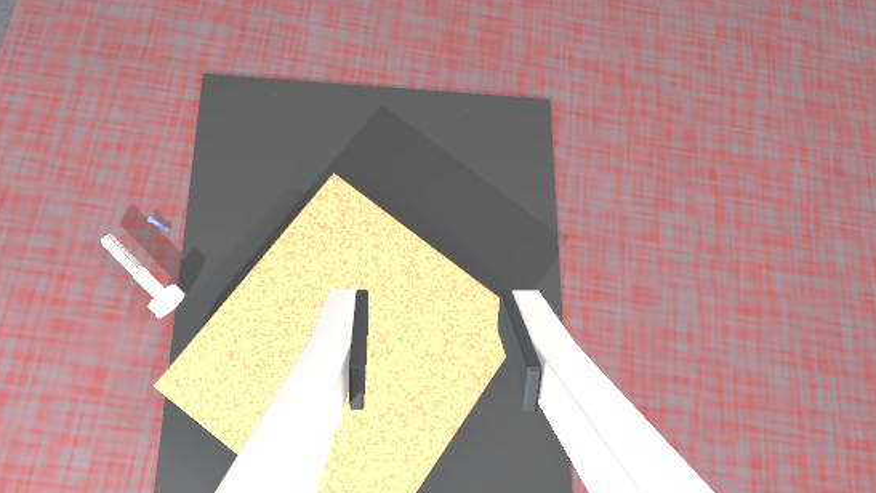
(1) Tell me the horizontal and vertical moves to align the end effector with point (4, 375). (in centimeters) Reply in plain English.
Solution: Getting the TCP in line with point (4, 375) takes 27.5 cm to the left and 19.2 cm down.
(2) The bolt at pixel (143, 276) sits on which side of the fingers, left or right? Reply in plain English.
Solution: For alignment with the bolt at pixel (143, 276), the direction of travel is left.
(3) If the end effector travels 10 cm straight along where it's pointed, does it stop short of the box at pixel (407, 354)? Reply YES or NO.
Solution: YES
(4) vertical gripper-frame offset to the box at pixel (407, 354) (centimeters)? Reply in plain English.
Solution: In the eye-in-hand camera, the up/down gap between the gripper's aim and the box at pixel (407, 354) is 17.0 cm down.
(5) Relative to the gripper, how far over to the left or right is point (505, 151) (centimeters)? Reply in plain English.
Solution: Lining my fingers up with point (505, 151) takes a sideways move of 8.9 cm to the right.
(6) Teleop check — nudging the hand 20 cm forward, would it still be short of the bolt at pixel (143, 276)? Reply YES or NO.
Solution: YES
